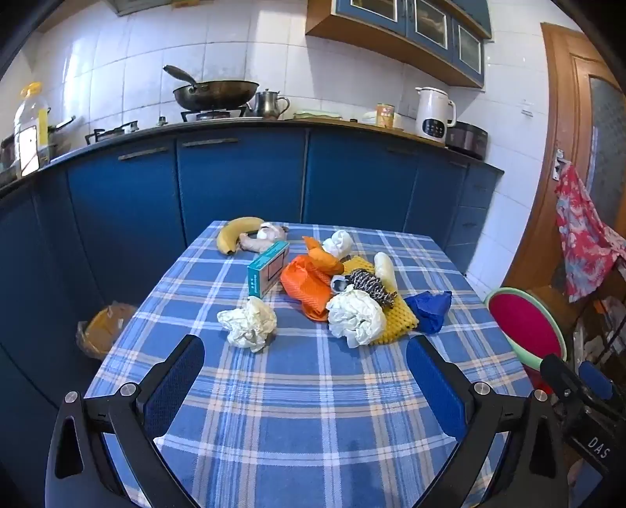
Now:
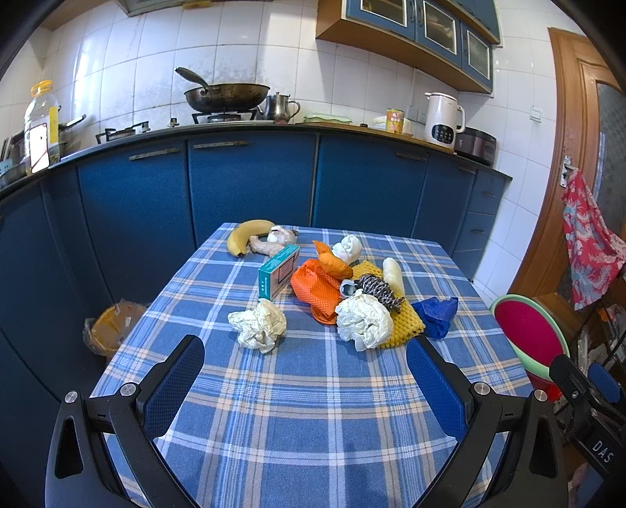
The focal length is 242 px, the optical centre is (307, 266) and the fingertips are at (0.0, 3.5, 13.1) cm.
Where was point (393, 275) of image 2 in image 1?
[385, 270]
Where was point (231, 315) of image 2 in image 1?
[220, 314]
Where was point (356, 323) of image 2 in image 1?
[348, 319]
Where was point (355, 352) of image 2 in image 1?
[347, 349]
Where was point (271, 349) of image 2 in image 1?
[261, 347]
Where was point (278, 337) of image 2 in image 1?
[269, 336]
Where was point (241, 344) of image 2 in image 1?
[231, 343]
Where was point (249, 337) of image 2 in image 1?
[239, 336]
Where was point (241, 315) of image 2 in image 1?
[230, 314]
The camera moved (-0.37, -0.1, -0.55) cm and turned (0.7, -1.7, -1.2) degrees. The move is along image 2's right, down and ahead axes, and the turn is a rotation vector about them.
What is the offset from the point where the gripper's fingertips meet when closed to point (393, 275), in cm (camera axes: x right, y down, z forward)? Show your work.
Match in image 1: (385, 270)
Lens distortion: small
With the camera's turn undone = (385, 270) rotated by (-0.7, 1.7, 1.2) degrees = (393, 275)
Shift in x = 393 - 393 = 0 px, too small to triangulate
Estimated depth ≈ 33.9 cm
Right of the camera ≈ 12.7 cm
Down from the camera ≈ 1.3 cm
From the fingertips = (right, down, depth) - fingertips = (12.7, 1.3, 33.9) - (0.0, 3.5, 13.1) = (12.7, -2.2, 20.8) cm
Between the fingers? no
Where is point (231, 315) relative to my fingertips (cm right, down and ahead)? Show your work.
Match in image 1: (220, 314)
Lens distortion: small
With the camera's turn undone = (220, 314) rotated by (-0.7, 1.7, 1.2) degrees = (227, 315)
Shift in x = 227 - 231 = -4 px, too small to triangulate
Estimated depth ≈ 25.8 cm
Right of the camera ≈ -8.6 cm
Down from the camera ≈ 5.5 cm
From the fingertips = (right, down, depth) - fingertips = (-8.6, 5.5, 25.8) - (0.0, 3.5, 13.1) = (-8.6, 2.0, 12.7) cm
Between the fingers? no
